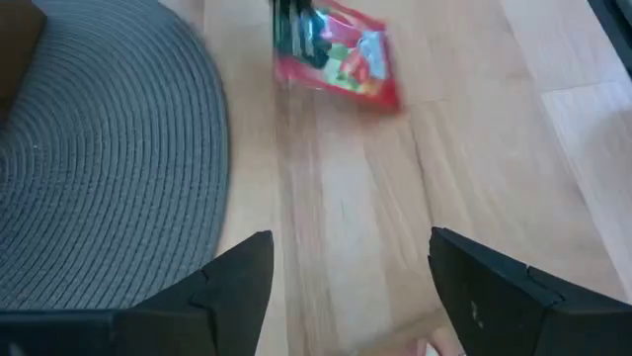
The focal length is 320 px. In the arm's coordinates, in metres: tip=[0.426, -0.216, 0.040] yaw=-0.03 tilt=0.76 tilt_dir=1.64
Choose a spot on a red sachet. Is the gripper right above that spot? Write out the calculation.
Red sachet: pixel (336, 54)
Going straight down, the gripper lands at: (349, 258)
Error right in the picture ≈ -0.003 m
Error up in the picture ≈ 0.092 m
Picture right, in the arm's axes = (cos(yaw), sin(yaw)) = (cos(-0.03), sin(-0.03)) = (1.000, -0.030)
Picture up, in the arm's axes = (-sin(yaw), cos(yaw)) = (0.030, 1.000)
Move = error right × picture right + error up × picture up = -0.003 × (1.000, -0.030) + 0.092 × (0.030, 1.000) = (0.000, 0.092) m
Target = tip + move = (0.426, -0.216) + (0.000, 0.092) = (0.426, -0.124) m
Distance to move = √(0.000² + 0.092²) = 0.092 m
Lined up (within 0.02 m)? 0.092 ≥ 0.02, so no
